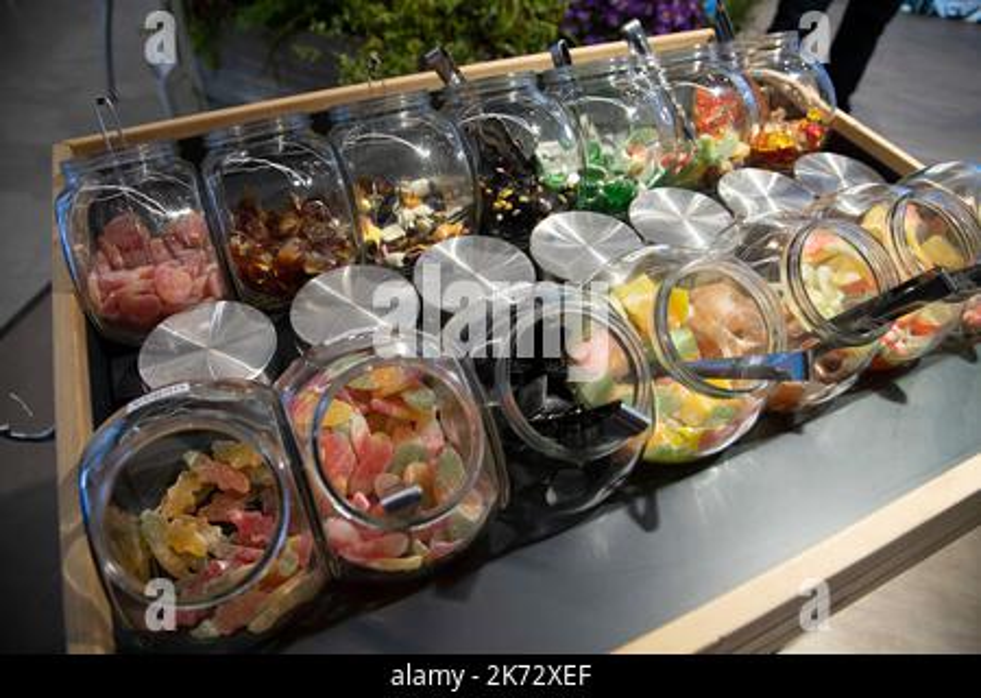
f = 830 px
estimated width of the transparent container with candy at (201, 518):
16.9 centimetres
farther item, the metal tong at (659, 73) vs the transparent container with candy at (201, 518):
the metal tong
the metal scoop handle at (757, 367) camera depth:
68.0 centimetres
